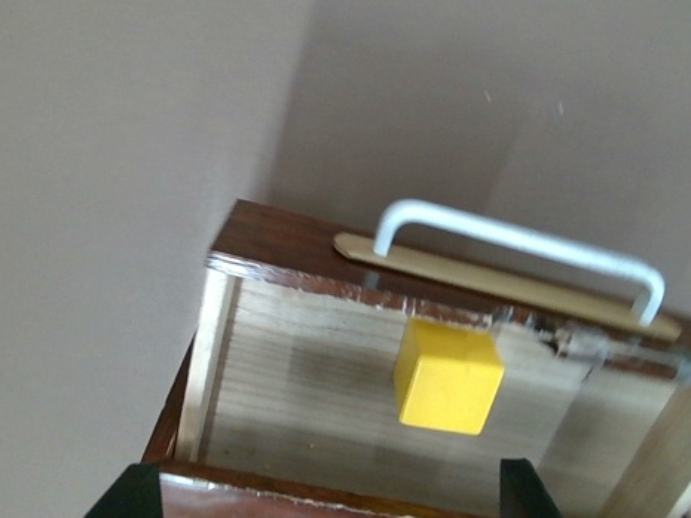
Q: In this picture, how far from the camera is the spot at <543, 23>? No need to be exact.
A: 39 centimeters.
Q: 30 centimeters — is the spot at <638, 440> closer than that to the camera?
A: No.
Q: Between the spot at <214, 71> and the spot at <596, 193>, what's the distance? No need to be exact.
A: 30 centimeters.
